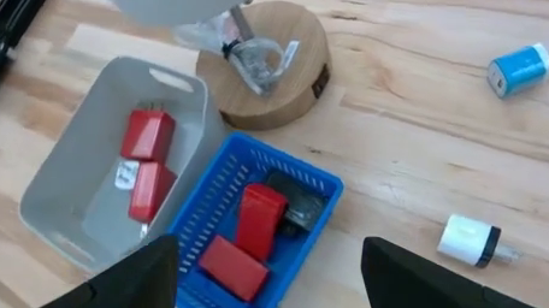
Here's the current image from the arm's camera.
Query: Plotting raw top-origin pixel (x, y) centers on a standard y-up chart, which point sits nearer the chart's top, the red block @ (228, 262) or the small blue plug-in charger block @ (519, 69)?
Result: the red block
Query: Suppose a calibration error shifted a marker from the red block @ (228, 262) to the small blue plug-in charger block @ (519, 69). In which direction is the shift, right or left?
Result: right
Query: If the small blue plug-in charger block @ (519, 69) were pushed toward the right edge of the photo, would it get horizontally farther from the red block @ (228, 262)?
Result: yes
